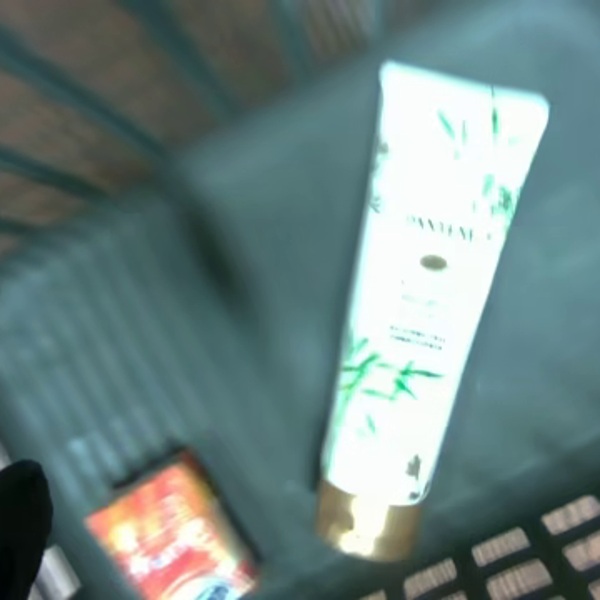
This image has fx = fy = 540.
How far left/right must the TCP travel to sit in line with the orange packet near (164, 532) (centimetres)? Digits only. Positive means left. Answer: 7.4
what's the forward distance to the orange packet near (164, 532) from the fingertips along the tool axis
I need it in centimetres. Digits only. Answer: 10.9
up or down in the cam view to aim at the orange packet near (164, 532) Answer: down
